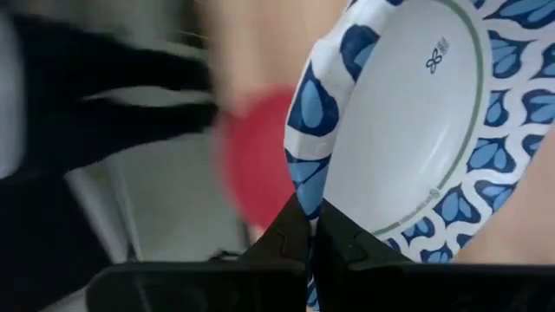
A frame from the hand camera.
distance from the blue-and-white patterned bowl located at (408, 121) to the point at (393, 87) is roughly 2.5 centimetres
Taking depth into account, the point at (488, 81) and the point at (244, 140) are 21.7 centimetres apart.
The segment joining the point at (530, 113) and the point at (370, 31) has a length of 14.0 centimetres.
